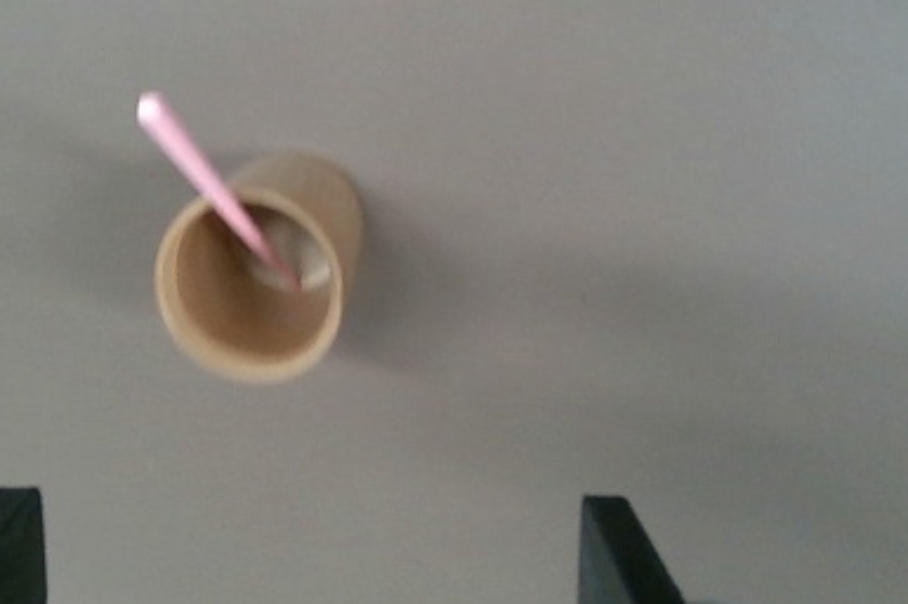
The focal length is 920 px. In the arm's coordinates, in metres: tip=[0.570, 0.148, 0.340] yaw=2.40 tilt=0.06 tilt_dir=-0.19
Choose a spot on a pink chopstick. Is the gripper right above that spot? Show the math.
Pink chopstick: pixel (163, 126)
Spot straight below the gripper: (385, 201)
Error right in the picture ≈ -0.071 m
Error up in the picture ≈ 0.057 m
Picture right, in the arm's axes = (cos(yaw), sin(yaw)) = (cos(2.40), sin(2.40)) = (-0.737, 0.675)
Picture up, in the arm's axes = (-sin(yaw), cos(yaw)) = (-0.675, -0.737)
Move = error right × picture right + error up × picture up = -0.071 × (-0.737, 0.675) + 0.057 × (-0.675, -0.737) = (0.014, -0.090) m
Target = tip + move = (0.570, 0.148) + (0.014, -0.090) = (0.584, 0.058) m
Length of the move = √(0.014² + (-0.090)²) = 0.091 m
Lined up (within 0.02 m)? 0.091 ≥ 0.02, so no
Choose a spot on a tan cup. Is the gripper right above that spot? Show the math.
Tan cup: pixel (251, 331)
Spot straight below the gripper: (385, 201)
Error right in the picture ≈ -0.061 m
Error up in the picture ≈ -0.049 m
Picture right, in the arm's axes = (cos(yaw), sin(yaw)) = (cos(2.40), sin(2.40)) = (-0.737, 0.675)
Picture up, in the arm's axes = (-sin(yaw), cos(yaw)) = (-0.675, -0.737)
Move = error right × picture right + error up × picture up = -0.061 × (-0.737, 0.675) + (-0.049) × (-0.675, -0.737) = (0.078, -0.005) m
Target = tip + move = (0.570, 0.148) + (0.078, -0.005) = (0.648, 0.143) m
Length of the move = √(0.078² + (-0.005)²) = 0.078 m
Lined up (within 0.02 m)? 0.078 ≥ 0.02, so no
